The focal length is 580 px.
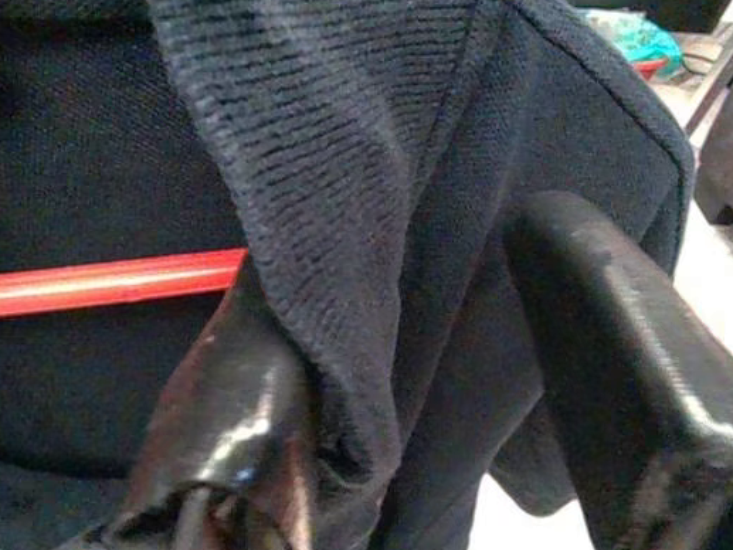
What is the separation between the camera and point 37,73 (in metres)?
0.10

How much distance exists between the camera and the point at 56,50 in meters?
0.10

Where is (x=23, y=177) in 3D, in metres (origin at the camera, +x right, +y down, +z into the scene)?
(-0.071, -0.020, 0.114)

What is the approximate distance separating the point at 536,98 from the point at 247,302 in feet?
0.23

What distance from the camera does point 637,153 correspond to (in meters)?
0.12

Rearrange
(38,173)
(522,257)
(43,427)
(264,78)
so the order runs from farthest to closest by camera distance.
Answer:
(43,427)
(38,173)
(522,257)
(264,78)

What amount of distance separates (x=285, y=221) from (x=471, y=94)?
0.165 ft

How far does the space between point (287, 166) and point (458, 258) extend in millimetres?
62

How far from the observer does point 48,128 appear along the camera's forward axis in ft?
0.36

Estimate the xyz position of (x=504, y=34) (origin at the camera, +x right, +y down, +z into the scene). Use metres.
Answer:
(0.022, -0.039, 0.093)

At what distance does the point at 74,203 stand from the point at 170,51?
78 mm

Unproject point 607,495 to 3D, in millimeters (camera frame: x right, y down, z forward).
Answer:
(28, 25, 67)

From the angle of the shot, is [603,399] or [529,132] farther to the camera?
[529,132]

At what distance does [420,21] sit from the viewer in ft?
0.27

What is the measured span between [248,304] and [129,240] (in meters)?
0.07

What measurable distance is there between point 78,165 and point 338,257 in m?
0.08

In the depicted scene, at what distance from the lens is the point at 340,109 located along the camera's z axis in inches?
2.70

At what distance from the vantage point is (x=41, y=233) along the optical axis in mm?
123

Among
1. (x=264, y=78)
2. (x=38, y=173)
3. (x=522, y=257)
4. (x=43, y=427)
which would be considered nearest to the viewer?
(x=264, y=78)

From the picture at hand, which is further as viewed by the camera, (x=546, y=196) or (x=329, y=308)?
(x=546, y=196)

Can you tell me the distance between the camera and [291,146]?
2.45 inches

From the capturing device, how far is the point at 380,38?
0.08 meters

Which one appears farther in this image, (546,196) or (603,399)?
(546,196)
